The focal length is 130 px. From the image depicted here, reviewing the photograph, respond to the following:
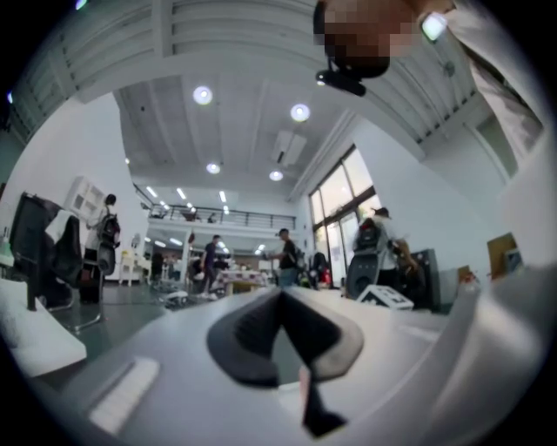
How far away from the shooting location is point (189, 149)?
5027 millimetres

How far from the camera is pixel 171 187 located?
547.4cm

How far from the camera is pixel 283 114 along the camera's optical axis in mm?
3929

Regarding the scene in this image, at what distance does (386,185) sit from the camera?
2.30 m

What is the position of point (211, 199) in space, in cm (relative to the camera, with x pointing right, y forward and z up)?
(-374.6, 668.2, 136.7)

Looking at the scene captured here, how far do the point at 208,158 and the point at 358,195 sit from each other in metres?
6.73

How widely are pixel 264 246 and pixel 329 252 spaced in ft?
12.92

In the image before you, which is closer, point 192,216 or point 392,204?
point 392,204

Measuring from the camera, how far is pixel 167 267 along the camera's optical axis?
232.04 inches

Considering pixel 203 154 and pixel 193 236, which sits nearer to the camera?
pixel 193 236

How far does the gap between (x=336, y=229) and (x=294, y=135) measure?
364.8cm

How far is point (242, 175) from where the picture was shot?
261.18 inches

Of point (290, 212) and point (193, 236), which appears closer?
point (193, 236)

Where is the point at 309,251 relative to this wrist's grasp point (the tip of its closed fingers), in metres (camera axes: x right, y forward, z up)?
(1.252, 5.316, -1.123)

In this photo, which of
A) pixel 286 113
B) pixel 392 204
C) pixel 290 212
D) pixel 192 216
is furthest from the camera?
pixel 290 212

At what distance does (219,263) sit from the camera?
3.41 metres

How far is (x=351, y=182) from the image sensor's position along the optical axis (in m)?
3.73

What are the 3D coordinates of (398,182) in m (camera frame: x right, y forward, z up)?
(2.403, 2.054, 0.840)

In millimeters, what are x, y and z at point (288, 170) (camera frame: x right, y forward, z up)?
(421, 6057, 2595)

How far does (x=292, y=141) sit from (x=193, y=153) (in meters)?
4.84

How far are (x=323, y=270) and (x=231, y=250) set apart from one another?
16.282ft

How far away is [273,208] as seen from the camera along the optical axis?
6853mm

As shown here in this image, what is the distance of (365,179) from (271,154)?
3.95m

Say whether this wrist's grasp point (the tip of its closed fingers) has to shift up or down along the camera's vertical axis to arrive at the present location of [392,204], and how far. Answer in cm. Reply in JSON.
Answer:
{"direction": "up", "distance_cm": 45.4}

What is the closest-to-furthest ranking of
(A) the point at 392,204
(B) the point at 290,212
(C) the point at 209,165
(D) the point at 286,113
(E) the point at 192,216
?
(A) the point at 392,204
(D) the point at 286,113
(C) the point at 209,165
(E) the point at 192,216
(B) the point at 290,212

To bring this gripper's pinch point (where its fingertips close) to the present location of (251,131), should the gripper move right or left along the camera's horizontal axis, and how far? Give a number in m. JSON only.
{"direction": "left", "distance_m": 1.133}

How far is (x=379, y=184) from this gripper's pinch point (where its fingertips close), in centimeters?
337.6
